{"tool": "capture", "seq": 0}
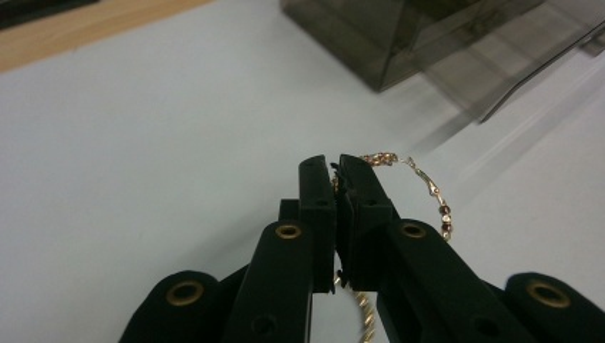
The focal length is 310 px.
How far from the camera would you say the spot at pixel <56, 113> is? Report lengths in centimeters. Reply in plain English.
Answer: The depth is 21.7 cm.
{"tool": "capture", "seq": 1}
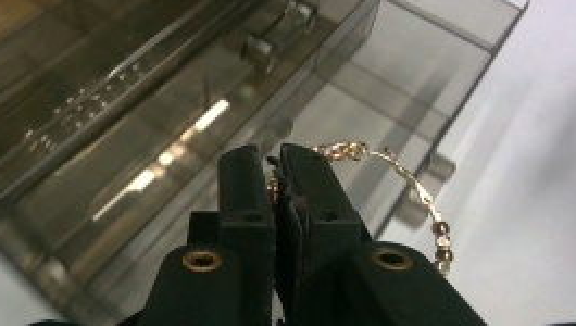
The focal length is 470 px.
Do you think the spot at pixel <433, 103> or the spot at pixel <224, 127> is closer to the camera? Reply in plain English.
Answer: The nearer one is the spot at pixel <224, 127>.
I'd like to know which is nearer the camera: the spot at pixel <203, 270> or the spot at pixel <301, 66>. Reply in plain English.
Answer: That's the spot at pixel <203, 270>.
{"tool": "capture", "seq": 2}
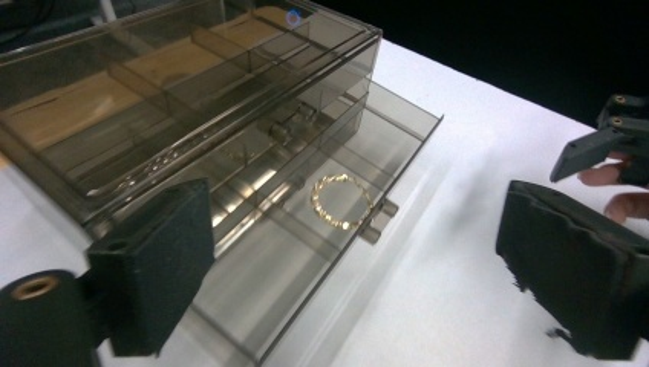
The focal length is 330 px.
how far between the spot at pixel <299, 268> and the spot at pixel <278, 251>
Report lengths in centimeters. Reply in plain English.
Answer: That's roughly 1.9 cm.
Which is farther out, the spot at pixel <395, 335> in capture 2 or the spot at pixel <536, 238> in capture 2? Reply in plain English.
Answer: It's the spot at pixel <395, 335> in capture 2.
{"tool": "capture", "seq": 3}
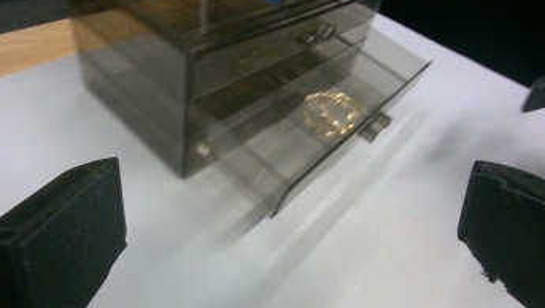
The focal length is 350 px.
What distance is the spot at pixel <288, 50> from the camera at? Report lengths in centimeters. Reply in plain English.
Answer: I'd estimate 24.8 cm.
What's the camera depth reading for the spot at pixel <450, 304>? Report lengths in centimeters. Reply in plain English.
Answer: Depth: 23.0 cm.
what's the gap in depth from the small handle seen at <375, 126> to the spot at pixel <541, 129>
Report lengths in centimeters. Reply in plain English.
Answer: Just about 13.8 cm.
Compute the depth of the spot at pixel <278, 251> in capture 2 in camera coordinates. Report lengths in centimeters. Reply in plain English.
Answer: About 24.0 cm from the camera.
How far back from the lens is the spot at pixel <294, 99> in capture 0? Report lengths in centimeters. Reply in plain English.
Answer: Depth: 23.1 cm.
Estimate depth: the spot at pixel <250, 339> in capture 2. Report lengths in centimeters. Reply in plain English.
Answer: The camera is 19.9 cm from the spot at pixel <250, 339> in capture 2.
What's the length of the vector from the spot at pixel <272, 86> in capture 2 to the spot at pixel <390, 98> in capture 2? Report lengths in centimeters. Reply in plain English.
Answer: Looks like 12.5 cm.
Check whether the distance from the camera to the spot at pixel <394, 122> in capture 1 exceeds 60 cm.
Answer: no
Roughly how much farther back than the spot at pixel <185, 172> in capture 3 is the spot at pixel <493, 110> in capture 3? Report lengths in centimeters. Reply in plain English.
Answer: Something like 16.8 cm.
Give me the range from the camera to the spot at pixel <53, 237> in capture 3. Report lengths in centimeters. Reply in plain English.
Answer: I'd say 6.1 cm.
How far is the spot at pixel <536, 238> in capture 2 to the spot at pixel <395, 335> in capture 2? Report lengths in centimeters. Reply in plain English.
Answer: Roughly 15.9 cm in a straight line.
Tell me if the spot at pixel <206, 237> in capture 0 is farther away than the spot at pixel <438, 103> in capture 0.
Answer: no
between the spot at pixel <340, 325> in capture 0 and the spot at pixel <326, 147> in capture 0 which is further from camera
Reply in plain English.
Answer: It would be the spot at pixel <326, 147> in capture 0.
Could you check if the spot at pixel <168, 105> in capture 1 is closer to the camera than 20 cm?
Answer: yes
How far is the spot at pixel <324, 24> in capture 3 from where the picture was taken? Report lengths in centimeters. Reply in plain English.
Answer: Roughly 26.8 cm from the viewpoint.
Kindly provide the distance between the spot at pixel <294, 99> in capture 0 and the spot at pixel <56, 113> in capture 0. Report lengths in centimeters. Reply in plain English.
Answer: Roughly 16.9 cm in a straight line.
